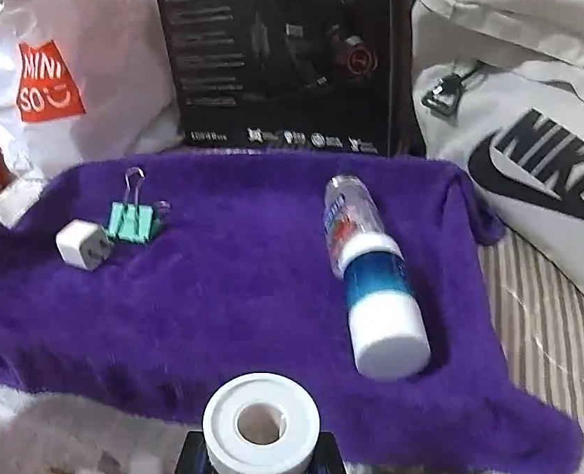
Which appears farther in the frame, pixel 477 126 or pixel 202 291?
pixel 477 126

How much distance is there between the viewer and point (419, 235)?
0.950 feet

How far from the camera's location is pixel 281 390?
10.1 centimetres

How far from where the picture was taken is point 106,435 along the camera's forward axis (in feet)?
0.606

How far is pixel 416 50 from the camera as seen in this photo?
33.3 cm

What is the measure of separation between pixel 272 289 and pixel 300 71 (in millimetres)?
213

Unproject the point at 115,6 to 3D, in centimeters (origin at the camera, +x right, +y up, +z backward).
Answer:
(-15.5, 22.6, -34.1)

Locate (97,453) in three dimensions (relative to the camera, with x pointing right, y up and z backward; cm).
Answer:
(-9.6, -10.3, -17.6)

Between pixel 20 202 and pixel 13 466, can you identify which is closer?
pixel 13 466

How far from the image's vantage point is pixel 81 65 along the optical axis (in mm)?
335

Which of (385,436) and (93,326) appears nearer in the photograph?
(385,436)

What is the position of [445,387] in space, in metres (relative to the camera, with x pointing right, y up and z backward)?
(0.064, -0.059, -0.161)

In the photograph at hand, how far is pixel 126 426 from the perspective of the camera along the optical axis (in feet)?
0.617

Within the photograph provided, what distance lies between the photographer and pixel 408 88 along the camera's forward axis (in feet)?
1.204

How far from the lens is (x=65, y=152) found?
0.405 metres

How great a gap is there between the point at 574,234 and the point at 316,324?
17.5cm

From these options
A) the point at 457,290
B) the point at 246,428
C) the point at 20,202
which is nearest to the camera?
the point at 246,428

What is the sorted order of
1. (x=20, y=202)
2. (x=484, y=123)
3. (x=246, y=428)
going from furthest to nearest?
1. (x=20, y=202)
2. (x=484, y=123)
3. (x=246, y=428)

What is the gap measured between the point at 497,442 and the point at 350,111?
30.0 cm

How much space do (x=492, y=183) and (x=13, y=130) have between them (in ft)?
1.550

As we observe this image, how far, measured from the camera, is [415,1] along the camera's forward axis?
1.022 feet

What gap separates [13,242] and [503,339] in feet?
1.128

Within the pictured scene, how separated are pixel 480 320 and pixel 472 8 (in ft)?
0.700
